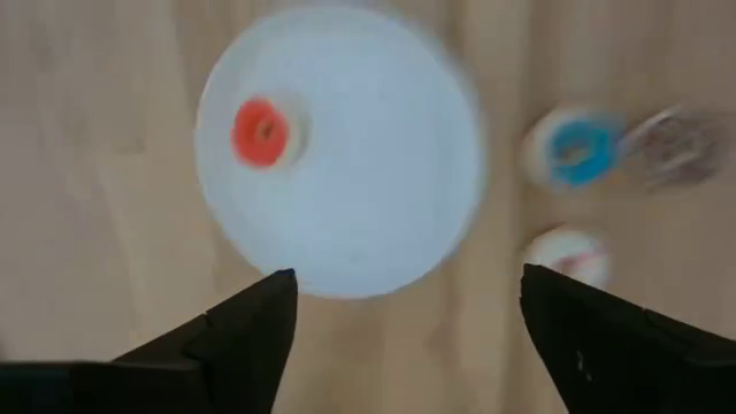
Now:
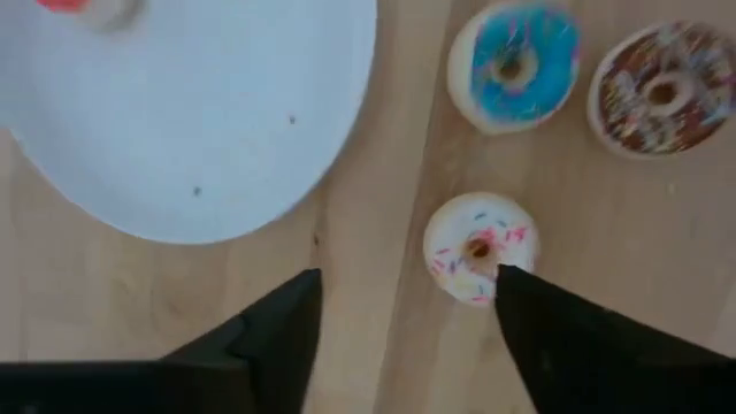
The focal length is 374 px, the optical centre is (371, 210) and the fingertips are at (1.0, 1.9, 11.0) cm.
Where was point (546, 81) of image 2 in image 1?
[600, 159]
